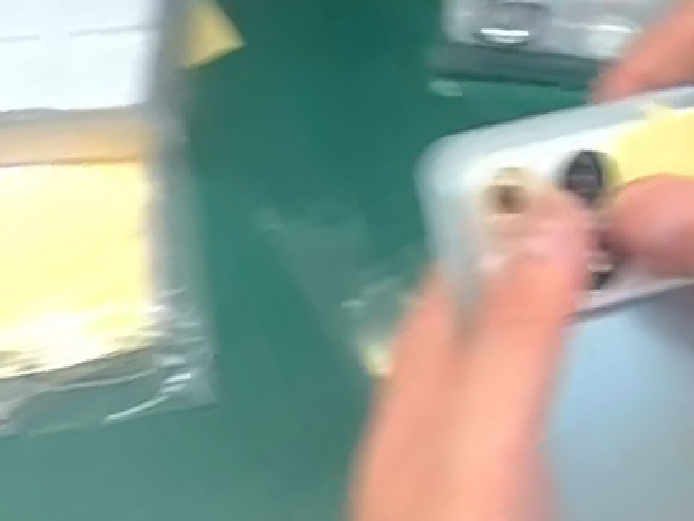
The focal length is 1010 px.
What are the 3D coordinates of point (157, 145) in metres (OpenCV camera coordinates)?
(-0.074, -0.046, 0.413)

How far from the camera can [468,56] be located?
1.402 feet

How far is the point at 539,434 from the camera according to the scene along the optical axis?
20.0 cm

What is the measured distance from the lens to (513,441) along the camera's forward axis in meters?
0.194

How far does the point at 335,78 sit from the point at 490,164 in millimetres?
248

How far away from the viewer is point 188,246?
415mm

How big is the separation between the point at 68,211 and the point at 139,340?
0.239ft

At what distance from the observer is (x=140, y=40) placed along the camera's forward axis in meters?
0.415

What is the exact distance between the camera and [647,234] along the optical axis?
0.206 meters

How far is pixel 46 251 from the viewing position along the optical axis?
414 millimetres

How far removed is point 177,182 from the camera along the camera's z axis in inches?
16.42

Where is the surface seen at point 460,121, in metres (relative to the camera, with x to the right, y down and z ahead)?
(0.049, -0.060, 0.428)

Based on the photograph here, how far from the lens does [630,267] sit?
0.715 feet

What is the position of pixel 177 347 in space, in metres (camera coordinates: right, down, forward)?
(-0.059, 0.031, 0.374)
